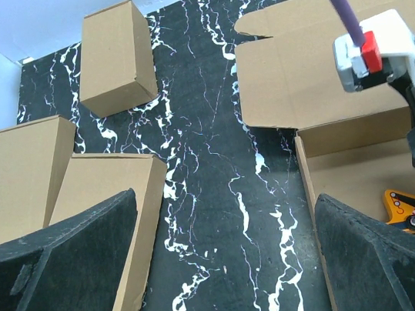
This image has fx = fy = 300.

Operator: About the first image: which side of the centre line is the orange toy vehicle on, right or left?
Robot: right
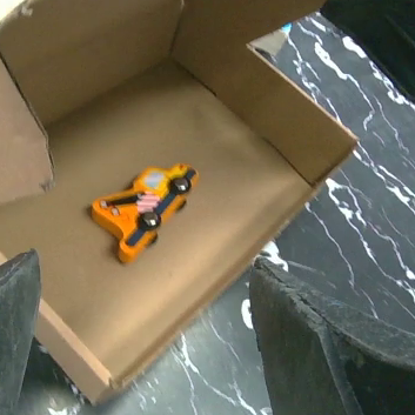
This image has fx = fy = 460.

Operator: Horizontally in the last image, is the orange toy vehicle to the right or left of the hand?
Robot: left
